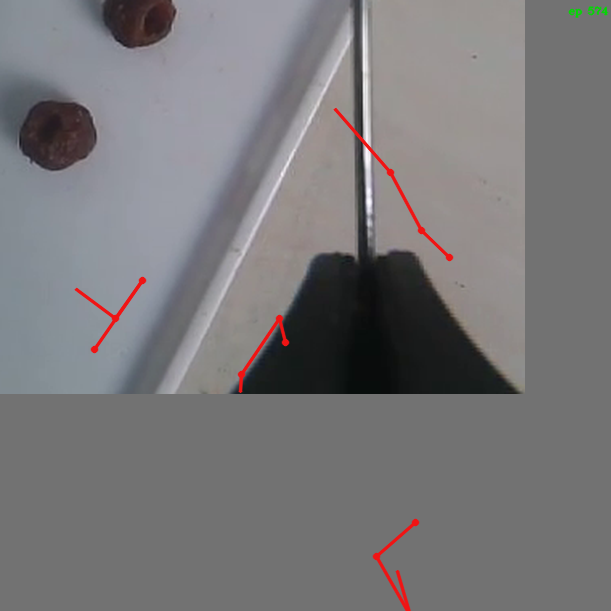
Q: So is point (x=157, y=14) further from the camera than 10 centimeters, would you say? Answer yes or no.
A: Yes.
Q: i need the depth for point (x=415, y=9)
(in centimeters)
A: Estimated at 29.4 centimeters.
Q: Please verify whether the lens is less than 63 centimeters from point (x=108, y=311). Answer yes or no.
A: Yes.
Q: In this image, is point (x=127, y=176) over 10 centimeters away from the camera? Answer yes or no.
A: Yes.
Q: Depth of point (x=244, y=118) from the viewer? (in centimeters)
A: Somewhere near 30.6 centimeters.
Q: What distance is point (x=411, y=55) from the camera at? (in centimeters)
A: 29.5 centimeters, roughly.
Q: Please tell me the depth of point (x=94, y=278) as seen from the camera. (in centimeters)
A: The depth is 31.9 centimeters.
